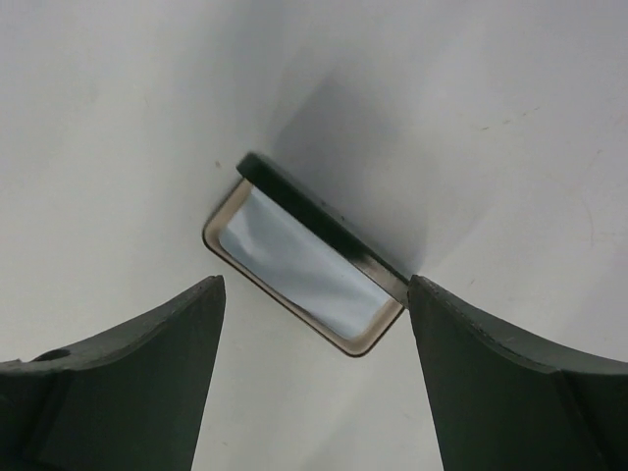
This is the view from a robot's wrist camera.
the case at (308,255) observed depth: 0.309 m
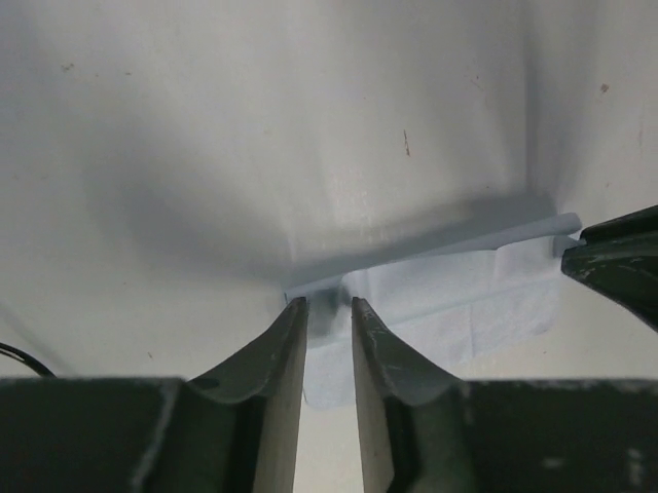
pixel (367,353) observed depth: 0.097 m
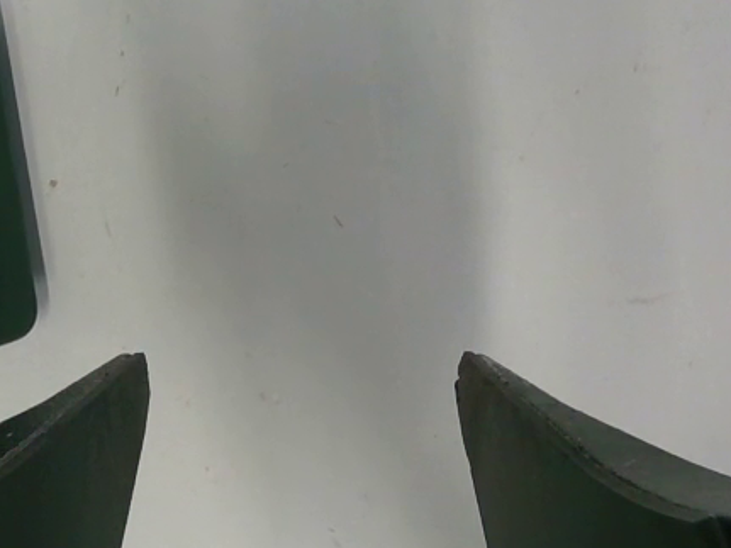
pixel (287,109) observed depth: 0.281 m
